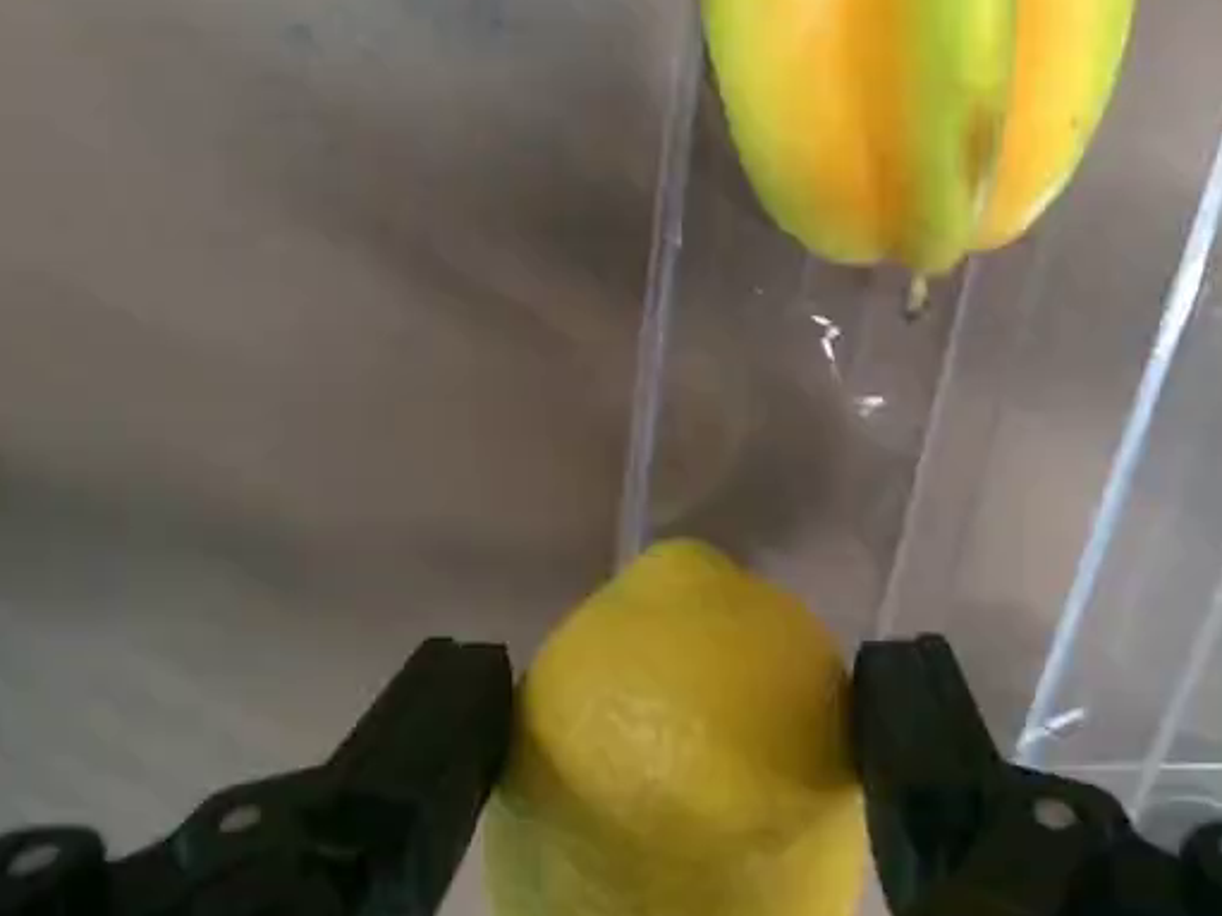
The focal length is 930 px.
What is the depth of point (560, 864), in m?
0.124
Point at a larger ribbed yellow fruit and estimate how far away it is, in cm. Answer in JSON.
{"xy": [919, 5], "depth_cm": 12.9}
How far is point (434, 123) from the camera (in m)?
0.184
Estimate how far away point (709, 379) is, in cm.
21.5
